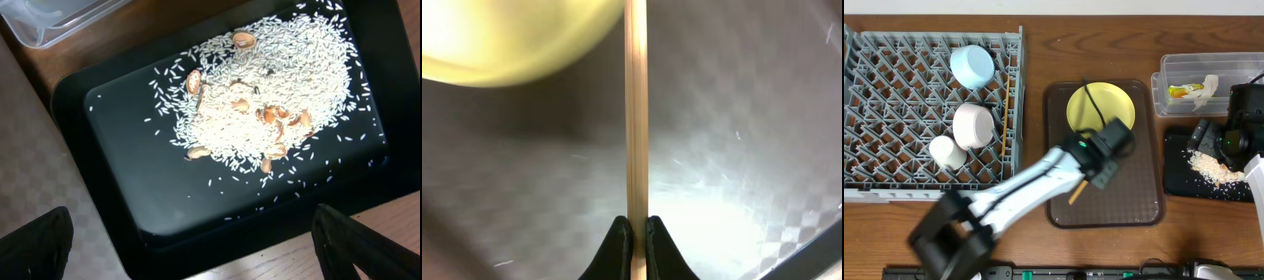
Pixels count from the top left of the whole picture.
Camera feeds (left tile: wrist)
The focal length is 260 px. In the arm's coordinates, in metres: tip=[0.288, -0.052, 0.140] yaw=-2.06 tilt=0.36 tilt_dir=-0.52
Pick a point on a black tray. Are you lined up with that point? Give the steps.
Black tray: pixel (133, 207)
Spot straight below the gripper: (185, 160)
Error right in the picture ≈ -0.049 m
Error up in the picture ≈ -0.046 m
Picture right, in the arm's axes = (cos(yaw), sin(yaw)) = (cos(-2.06), sin(-2.06)) = (-0.470, -0.883)
Picture up, in the arm's axes = (-sin(yaw), cos(yaw)) = (0.883, -0.470)
Move = error right × picture right + error up × picture up = -0.049 × (-0.470, -0.883) + (-0.046) × (0.883, -0.470) = (-0.018, 0.065) m
Goal = tip + move = (0.288, -0.052) + (-0.018, 0.065) = (0.270, 0.013) m
Length of the move = √((-0.018)² + 0.065²) = 0.067 m
Lined up (within 0.02 m)? 0.067 ≥ 0.02, so no
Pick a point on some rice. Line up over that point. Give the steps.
Rice: pixel (270, 94)
Spot straight below the gripper: (185, 160)
Error right in the picture ≈ 0.075 m
Error up in the picture ≈ 0.061 m
Picture right, in the arm's axes = (cos(yaw), sin(yaw)) = (cos(-2.06), sin(-2.06)) = (-0.470, -0.883)
Picture up, in the arm's axes = (-sin(yaw), cos(yaw)) = (0.883, -0.470)
Move = error right × picture right + error up × picture up = 0.075 × (-0.470, -0.883) + 0.061 × (0.883, -0.470) = (0.019, -0.095) m
Goal = tip + move = (0.288, -0.052) + (0.019, -0.095) = (0.307, -0.147) m
Length of the move = √(0.019² + (-0.095)²) = 0.097 m
Lined up before moving (within 0.02 m)? 0.097 ≥ 0.02, so no
